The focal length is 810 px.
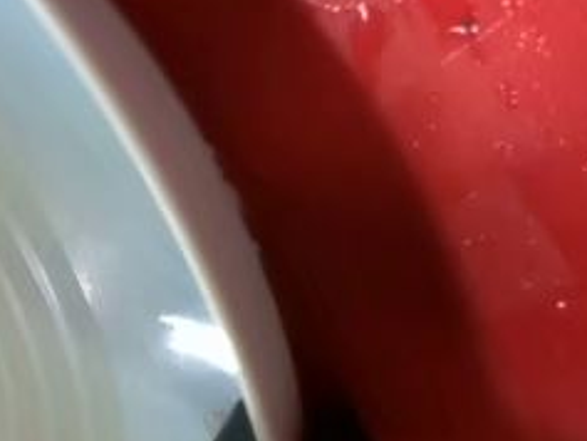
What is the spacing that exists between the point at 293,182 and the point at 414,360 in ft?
0.079

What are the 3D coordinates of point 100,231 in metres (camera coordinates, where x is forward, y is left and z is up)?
(0.106, 0.025, -0.001)

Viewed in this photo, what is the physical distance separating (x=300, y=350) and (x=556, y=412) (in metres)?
0.029

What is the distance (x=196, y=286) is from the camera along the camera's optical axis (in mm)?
101

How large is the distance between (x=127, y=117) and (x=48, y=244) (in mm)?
30

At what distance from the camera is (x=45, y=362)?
0.401ft

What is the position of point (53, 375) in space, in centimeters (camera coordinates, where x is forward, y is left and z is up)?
(12.3, 3.6, -2.3)

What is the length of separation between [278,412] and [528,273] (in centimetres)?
3.1

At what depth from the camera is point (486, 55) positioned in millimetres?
75

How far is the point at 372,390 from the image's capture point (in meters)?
0.096

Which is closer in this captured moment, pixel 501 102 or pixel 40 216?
pixel 501 102

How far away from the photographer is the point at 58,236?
111 mm

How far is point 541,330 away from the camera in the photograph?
8.4cm

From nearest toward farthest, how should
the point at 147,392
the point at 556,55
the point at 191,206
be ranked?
the point at 556,55 → the point at 191,206 → the point at 147,392

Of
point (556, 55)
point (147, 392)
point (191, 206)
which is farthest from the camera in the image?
point (147, 392)

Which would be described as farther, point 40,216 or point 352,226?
point 40,216

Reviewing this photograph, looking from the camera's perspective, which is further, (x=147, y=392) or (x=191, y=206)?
(x=147, y=392)

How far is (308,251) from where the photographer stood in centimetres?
9.2

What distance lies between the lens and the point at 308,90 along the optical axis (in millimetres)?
84

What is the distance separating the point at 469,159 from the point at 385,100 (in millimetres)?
10

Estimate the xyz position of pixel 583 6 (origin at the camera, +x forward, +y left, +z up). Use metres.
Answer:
(0.070, -0.026, 0.019)

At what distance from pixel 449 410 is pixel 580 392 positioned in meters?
0.015

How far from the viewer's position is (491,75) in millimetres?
75
